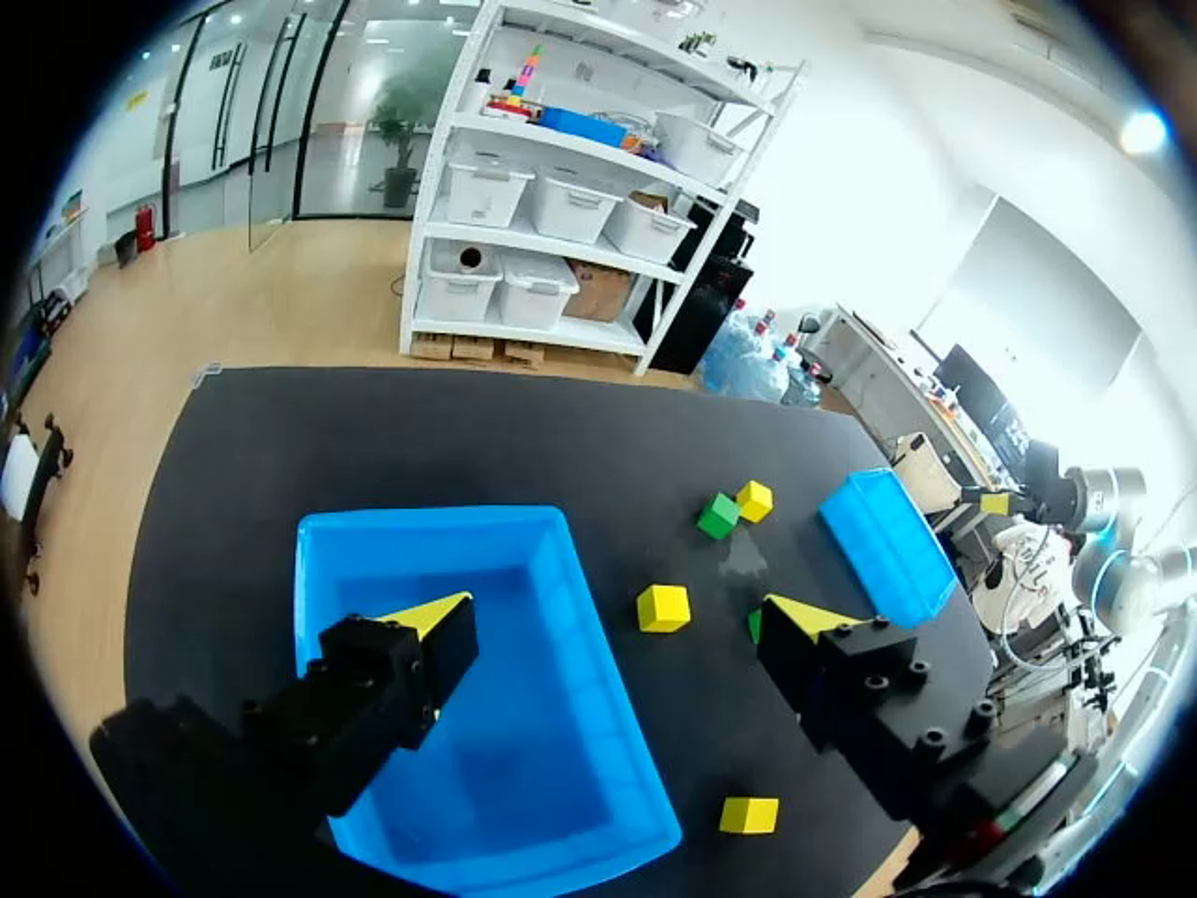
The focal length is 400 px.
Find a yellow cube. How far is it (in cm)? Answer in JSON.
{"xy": [663, 607], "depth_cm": 28.3}
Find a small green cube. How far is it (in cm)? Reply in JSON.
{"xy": [717, 522], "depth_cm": 38.2}
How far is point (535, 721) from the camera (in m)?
0.215
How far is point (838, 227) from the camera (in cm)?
216.7
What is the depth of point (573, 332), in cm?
164.7
